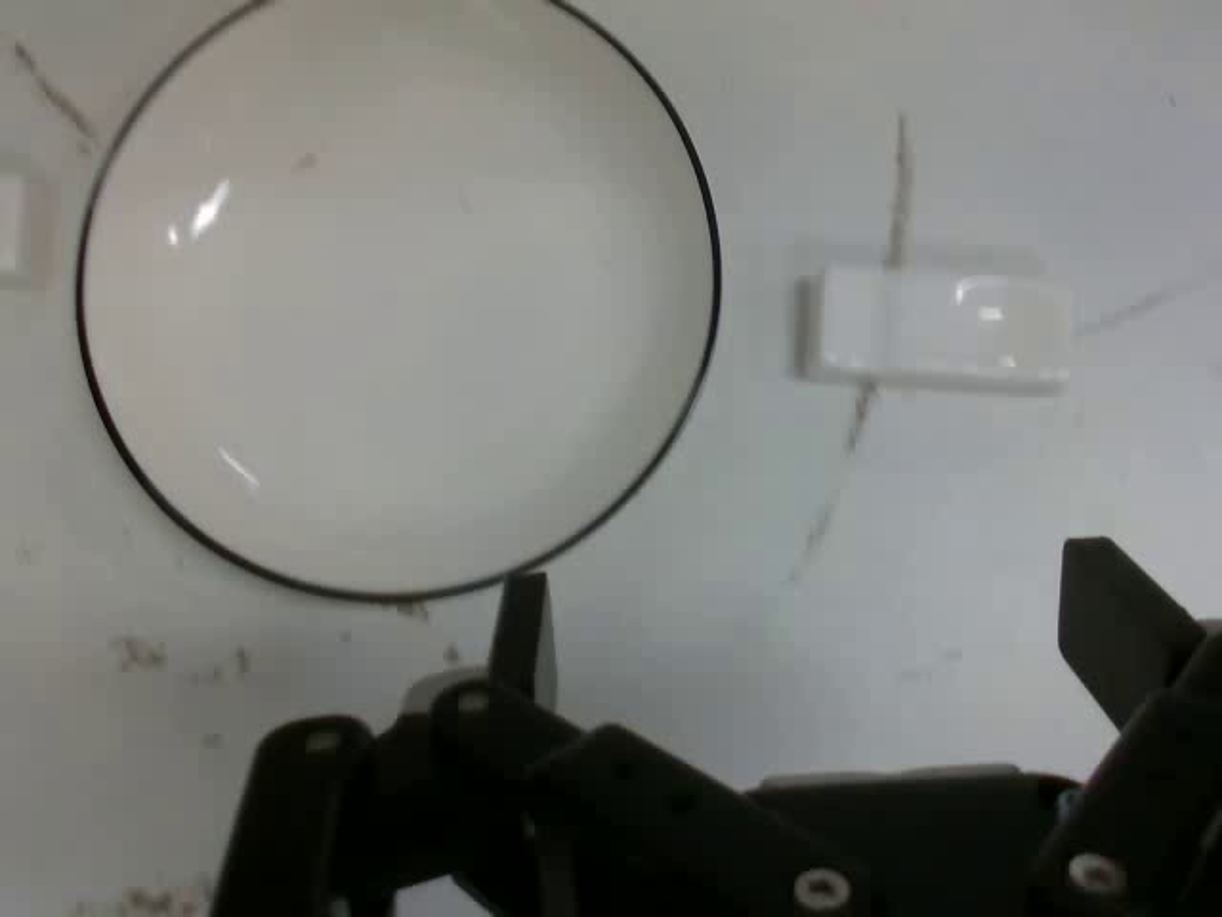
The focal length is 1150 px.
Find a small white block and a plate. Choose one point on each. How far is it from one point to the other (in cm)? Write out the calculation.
Small white block: pixel (936, 329), depth ≈ 37.4 cm
Plate: pixel (392, 287), depth ≈ 38.5 cm
Gap across the image ≈ 17.8 cm
Depth gap = 38.5 - 37.4 = 1.1 cm
Distance = √(gap across the image² + depth gap²) = √(17.8² + 1.1²) = 17.8 cm
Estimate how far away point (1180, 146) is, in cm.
39.8
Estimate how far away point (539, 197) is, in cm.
38.8
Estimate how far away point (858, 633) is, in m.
0.374
